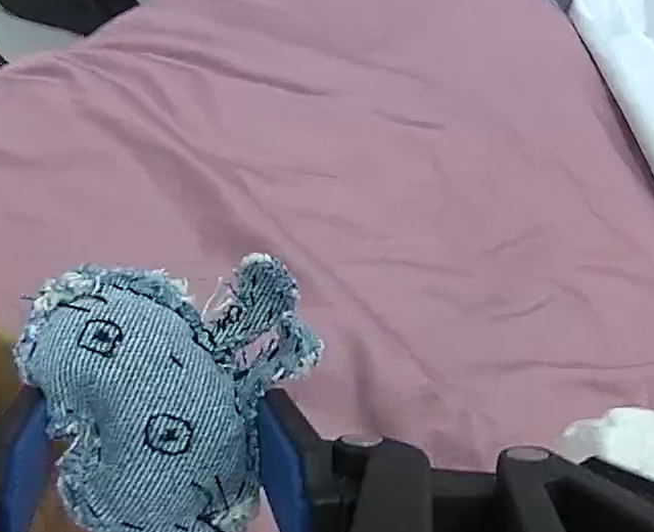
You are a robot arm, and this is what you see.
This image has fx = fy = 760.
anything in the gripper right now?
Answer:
Yes, it's holding a frayed blue denim stuffed toy between its jaws.
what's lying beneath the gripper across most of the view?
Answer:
A pink cloth is spread out under the gripper.
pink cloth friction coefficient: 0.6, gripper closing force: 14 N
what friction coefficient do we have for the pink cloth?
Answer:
The pink cloth's friction coefficient is listed as 0.6.
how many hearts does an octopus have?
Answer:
three
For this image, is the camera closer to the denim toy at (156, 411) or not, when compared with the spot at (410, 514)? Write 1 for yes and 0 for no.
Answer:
0
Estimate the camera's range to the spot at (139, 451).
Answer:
135 mm, roughly.
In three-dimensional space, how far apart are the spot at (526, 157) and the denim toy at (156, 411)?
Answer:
Estimated: 337 mm.
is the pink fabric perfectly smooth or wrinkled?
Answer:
a bit wrinkled
